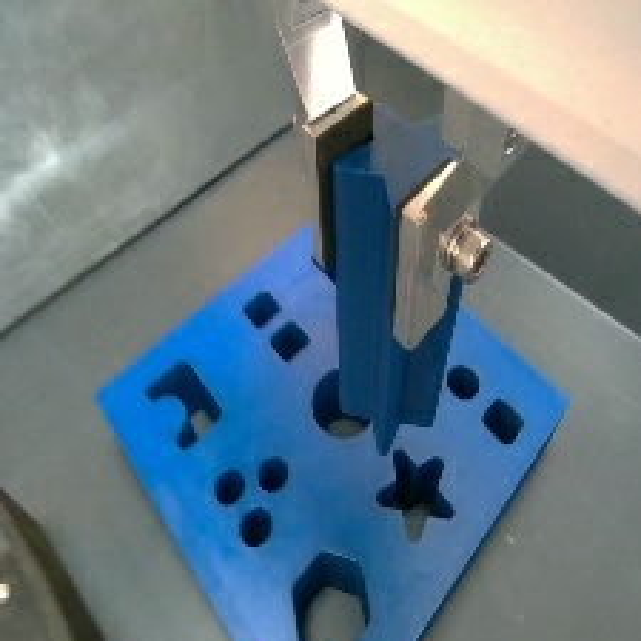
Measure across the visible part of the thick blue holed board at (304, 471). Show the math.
Actual span: about 23.8 cm
Opposite edges: (134, 361), (459, 572)
Span in pixels = sqrt((459 - 134)^2 + (572 - 361)^2) = 387 px
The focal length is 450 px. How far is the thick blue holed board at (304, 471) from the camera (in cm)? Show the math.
Depth = focal length * actual span / span in pixels = 450 * 23.8 / 387 = 27.7 cm
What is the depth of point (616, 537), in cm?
30.8
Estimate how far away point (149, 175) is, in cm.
44.4
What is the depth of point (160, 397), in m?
0.311
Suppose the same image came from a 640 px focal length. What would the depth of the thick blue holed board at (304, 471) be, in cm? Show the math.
Depth = focal length * actual span / span in pixels = 640 * 23.8 / 387 = 39.4 cm
